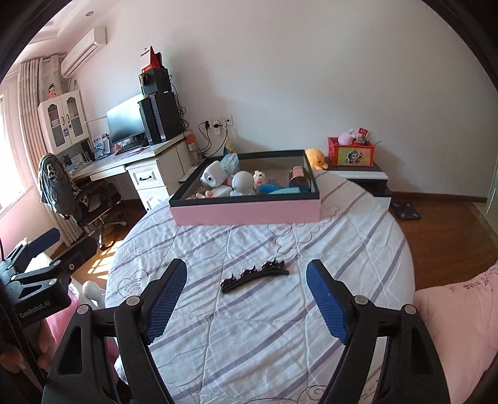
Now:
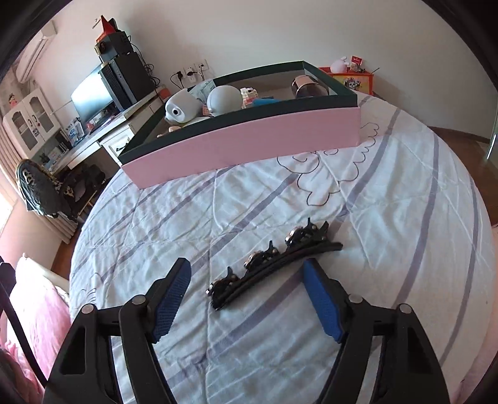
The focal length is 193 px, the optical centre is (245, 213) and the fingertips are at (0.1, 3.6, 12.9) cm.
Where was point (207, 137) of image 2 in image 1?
[229, 206]
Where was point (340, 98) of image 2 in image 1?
[311, 194]
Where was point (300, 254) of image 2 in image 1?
[268, 273]
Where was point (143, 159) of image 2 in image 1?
[185, 208]
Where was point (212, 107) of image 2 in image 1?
[234, 186]
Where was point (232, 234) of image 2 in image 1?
[235, 261]
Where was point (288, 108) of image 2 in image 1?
[279, 198]
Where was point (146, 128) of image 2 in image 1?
[186, 184]
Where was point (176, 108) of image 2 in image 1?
[210, 176]
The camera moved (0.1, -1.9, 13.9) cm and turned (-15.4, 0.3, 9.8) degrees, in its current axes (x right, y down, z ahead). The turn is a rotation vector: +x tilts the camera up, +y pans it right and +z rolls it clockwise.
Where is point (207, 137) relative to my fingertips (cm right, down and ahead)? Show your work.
Same point in image 1: (229, 206)
Lens distortion: too large to triangulate
Estimated depth ≈ 17.8 cm
Right of the camera ≈ -3.8 cm
Down from the camera ≈ -7.6 cm
Offset = (right, down, depth) − fingertips = (-3.8, -7.6, 17.8) − (0.1, 3.6, 12.9) = (-3.9, -11.2, 4.9) cm
Would closing now pinch that exact spot? no
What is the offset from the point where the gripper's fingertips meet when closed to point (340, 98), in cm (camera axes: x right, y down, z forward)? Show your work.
Same point in image 1: (311, 194)
Lens distortion: too large to triangulate
Estimated depth ≈ 13.7 cm
Right of the camera ≈ 8.8 cm
Down from the camera ≈ -10.5 cm
Offset = (right, down, depth) − fingertips = (8.8, -10.5, 13.7) − (0.1, 3.6, 12.9) = (8.7, -14.1, 0.8) cm
Would closing now pinch that exact spot? no
